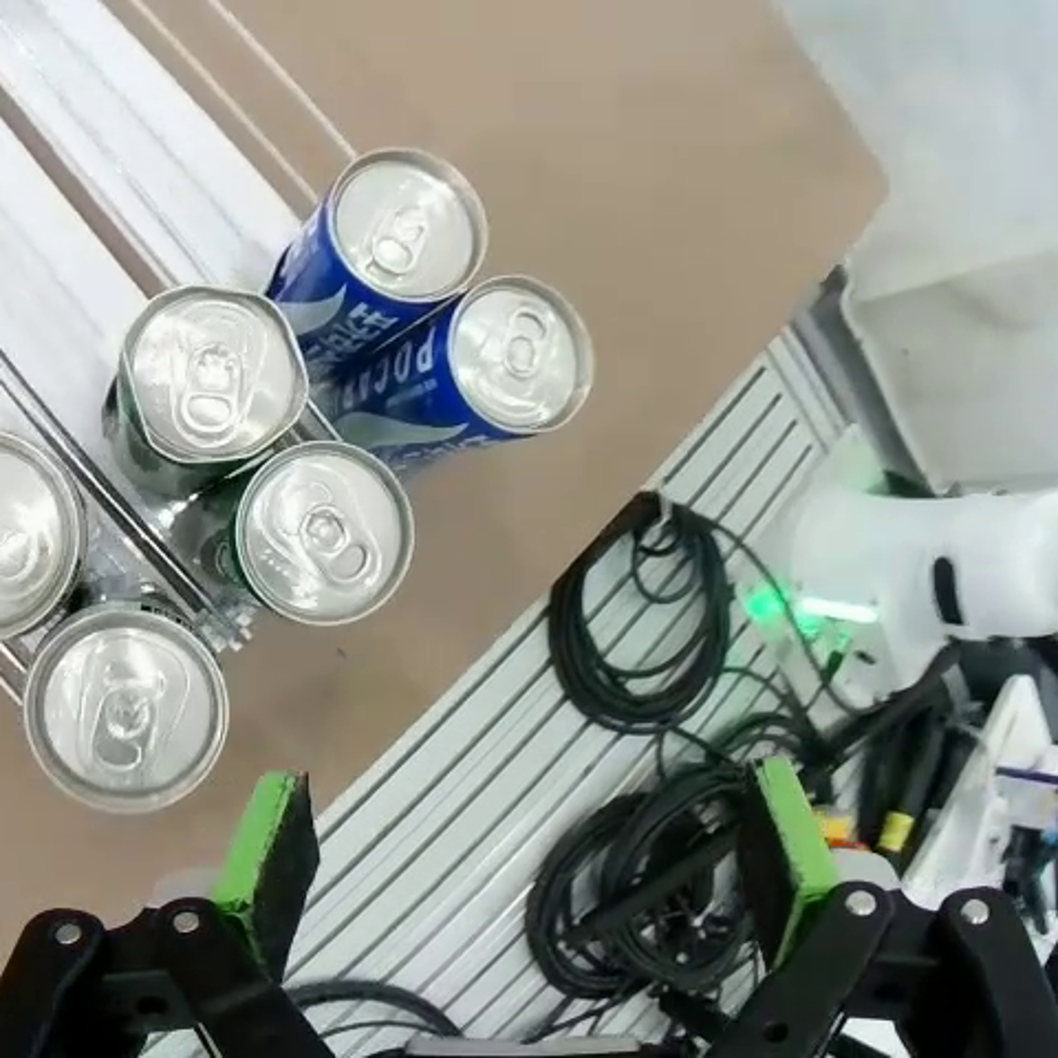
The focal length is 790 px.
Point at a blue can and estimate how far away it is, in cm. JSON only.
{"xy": [497, 369], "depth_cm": 23.9}
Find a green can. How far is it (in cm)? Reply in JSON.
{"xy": [208, 391], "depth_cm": 20.4}
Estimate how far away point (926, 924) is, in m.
0.089
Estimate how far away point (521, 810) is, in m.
0.574
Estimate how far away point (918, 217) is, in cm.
129.4
